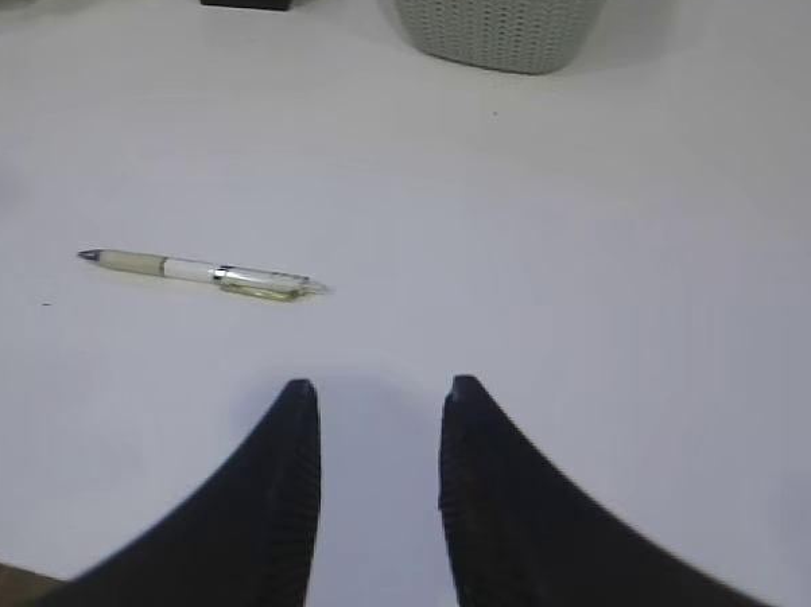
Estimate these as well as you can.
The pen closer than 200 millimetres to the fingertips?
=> No.
